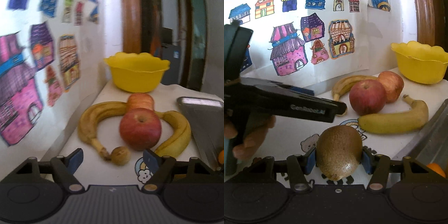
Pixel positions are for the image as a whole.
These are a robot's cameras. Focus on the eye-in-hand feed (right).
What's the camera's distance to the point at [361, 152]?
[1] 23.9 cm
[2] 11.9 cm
2

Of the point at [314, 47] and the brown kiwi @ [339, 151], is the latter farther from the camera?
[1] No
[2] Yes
1

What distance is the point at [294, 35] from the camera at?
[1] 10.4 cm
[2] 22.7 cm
2

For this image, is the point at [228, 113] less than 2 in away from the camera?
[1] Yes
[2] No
2

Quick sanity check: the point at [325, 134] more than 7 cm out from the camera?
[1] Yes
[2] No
1

